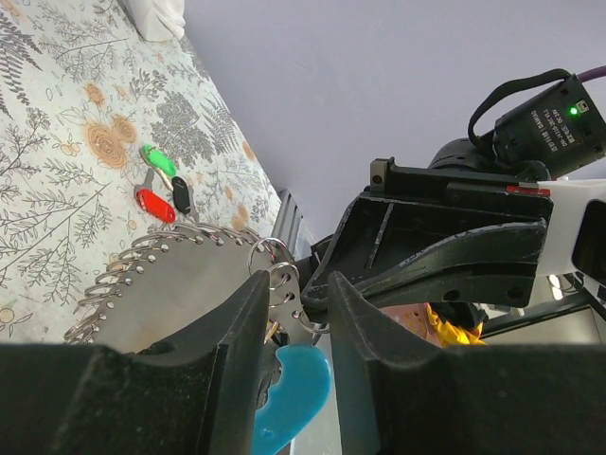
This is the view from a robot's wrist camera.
Prompt: What's the z-distance of pixel [357, 140] from the camera? Round it.
Response: About 75 centimetres from the camera.

Prompt: Using depth, how far is the grey plate near [180, 284] from the red key near [155, 205]? Round it.
Response: Around 19 centimetres, point to point.

Prompt: What's the z-distance of the grey plate near [180, 284] from the camera? Round it.
Response: It's about 19 centimetres away.

Prompt: Quick one: depth of pixel [98, 25]? Round it.
Response: 39 centimetres.

Prompt: Which of the two, pixel [368, 250] or the red key near [155, 205], is further from the camera?
Response: Probably the red key near [155, 205].

Prompt: Estimate the distance from the camera to pixel [133, 294]. Round it.
Response: Close to 19 centimetres.

